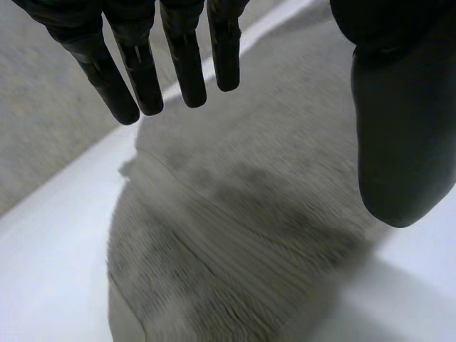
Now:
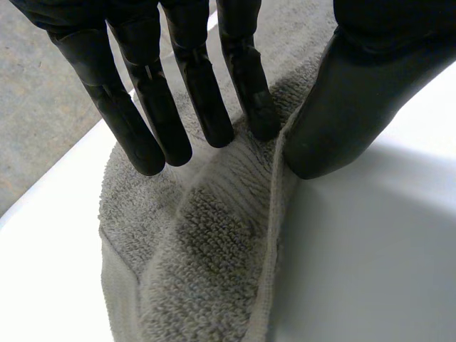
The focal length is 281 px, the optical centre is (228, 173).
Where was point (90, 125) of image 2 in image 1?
[84, 148]
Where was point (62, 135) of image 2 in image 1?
[55, 156]
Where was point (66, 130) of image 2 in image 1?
[60, 152]
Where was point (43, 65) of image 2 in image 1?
[47, 91]
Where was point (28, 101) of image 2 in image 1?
[28, 123]
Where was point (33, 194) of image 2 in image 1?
[21, 213]
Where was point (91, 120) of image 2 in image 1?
[85, 144]
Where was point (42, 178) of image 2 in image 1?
[31, 197]
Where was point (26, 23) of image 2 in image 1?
[36, 53]
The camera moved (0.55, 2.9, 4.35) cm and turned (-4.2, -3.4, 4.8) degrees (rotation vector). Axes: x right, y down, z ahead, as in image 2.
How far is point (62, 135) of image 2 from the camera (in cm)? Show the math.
Match in image 1: (55, 156)
Lens distortion: small
Without the rotation = (55, 156) rotated by (4.2, 3.4, -4.8) degrees = (75, 150)
Disparity in y = 150 - 135 = 15 px
Pixels from centre = 150 - 173 = -23 px
Depth = (focal length * move down - pixels from centre * move ahead) / disparity = (281 * 2.9 - (-23) * 4.35) / 15 = (814.9 - (-100.05)) / 15 = 914.95 / 15 = 61.0 cm
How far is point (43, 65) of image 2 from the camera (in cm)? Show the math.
Match in image 1: (47, 91)
Lens distortion: small
Without the rotation = (47, 91) rotated by (4.2, 3.4, -4.8) degrees = (59, 86)
Disparity in y = 86 - 65 = 21 px
Pixels from centre = 86 - 173 = -87 px
Depth = (focal length * move down - pixels from centre * move ahead) / disparity = (281 * 2.9 - (-87) * 4.35) / 21 = (814.9 - (-378.45)) / 21 = 1193.35 / 21 = 56.8 cm
